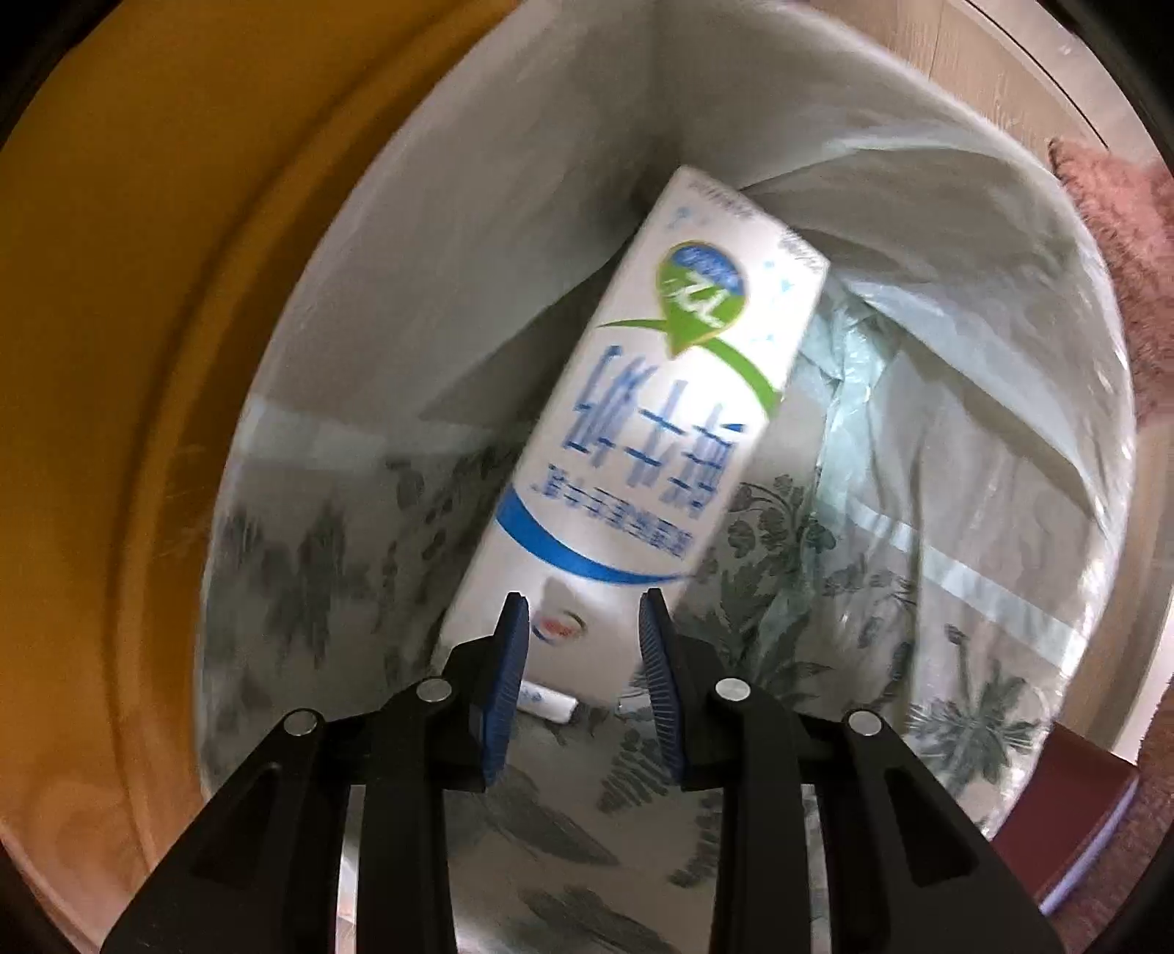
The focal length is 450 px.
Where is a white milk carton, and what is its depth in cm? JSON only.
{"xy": [662, 402], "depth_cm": 11.3}
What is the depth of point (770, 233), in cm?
10.7
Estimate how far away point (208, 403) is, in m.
0.078
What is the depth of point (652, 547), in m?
0.119
